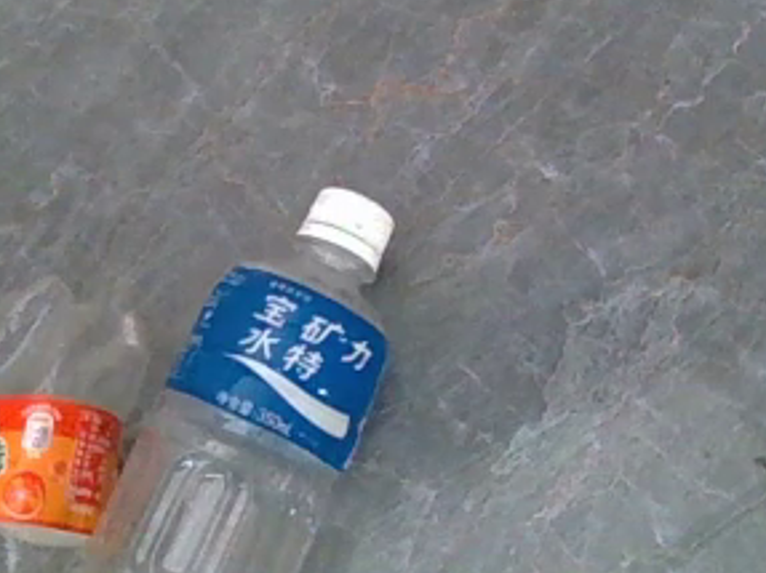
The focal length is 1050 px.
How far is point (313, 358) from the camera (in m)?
0.330
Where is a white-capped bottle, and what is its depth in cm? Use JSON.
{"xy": [262, 441], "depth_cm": 32.3}
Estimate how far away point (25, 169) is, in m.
0.463
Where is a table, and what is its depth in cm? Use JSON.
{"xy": [703, 110], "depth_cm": 40.0}
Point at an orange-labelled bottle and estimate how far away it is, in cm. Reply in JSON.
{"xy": [25, 534], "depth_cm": 33.0}
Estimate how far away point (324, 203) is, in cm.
37.0
